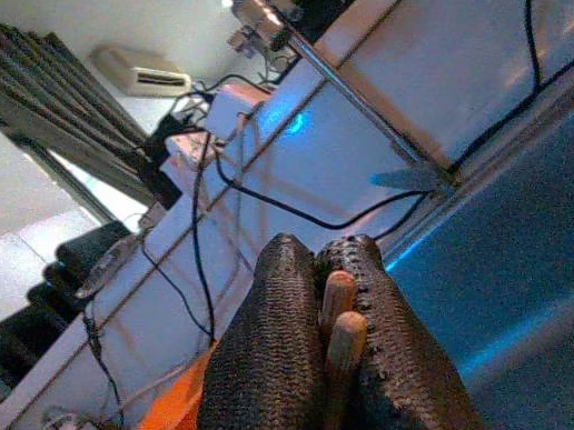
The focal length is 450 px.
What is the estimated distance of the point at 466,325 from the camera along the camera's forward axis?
1.537 feet

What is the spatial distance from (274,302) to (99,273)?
0.60 meters

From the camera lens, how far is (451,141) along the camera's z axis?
520 millimetres

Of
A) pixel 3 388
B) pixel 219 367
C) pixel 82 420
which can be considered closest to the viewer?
pixel 219 367

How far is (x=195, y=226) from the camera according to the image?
0.55 metres

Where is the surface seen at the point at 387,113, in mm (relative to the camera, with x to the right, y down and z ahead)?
(119, -120, 522)

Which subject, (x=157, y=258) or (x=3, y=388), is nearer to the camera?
(x=157, y=258)

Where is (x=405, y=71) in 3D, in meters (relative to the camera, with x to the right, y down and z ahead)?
(0.136, -0.164, 0.506)

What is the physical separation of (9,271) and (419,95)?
100.8 cm

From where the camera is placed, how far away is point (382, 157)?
53.0cm

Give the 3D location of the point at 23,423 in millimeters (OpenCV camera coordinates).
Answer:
(-475, 378, 788)

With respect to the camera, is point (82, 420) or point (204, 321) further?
point (82, 420)

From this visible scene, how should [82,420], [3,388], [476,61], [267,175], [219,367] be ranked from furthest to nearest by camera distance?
[3,388] > [82,420] > [267,175] > [476,61] > [219,367]

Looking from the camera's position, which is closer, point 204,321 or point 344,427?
point 344,427

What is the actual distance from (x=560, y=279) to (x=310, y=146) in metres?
0.30

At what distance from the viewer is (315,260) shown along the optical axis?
0.09 m

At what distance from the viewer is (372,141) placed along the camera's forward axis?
20.73 inches

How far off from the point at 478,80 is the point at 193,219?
1.223 feet

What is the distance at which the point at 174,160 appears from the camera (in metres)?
0.64

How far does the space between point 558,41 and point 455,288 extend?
286mm

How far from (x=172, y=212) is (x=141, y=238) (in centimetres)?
6.7

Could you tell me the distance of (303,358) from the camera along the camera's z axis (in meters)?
0.06

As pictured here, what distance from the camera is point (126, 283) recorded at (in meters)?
0.64
